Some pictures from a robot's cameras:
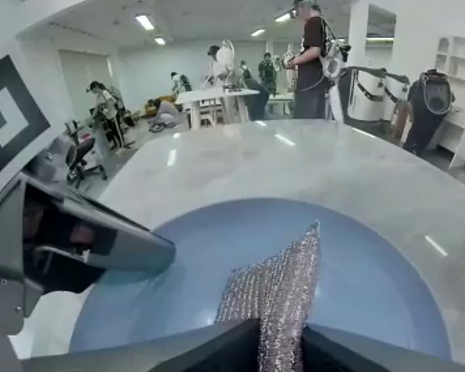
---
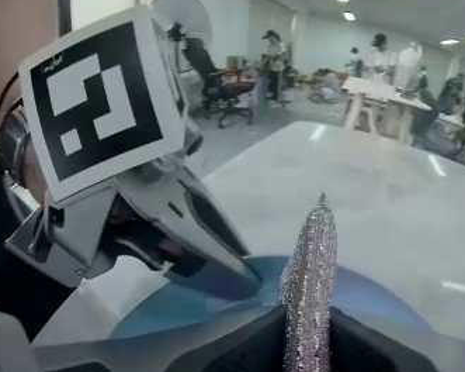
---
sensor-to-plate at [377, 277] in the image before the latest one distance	118 millimetres
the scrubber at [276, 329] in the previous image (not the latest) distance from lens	75 millimetres
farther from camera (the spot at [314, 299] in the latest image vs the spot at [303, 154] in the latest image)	the spot at [303, 154] in the latest image
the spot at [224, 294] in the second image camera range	155 millimetres
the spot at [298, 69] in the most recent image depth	4360 millimetres
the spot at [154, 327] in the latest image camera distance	147 millimetres
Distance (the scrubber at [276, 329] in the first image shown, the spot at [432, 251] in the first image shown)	209 millimetres
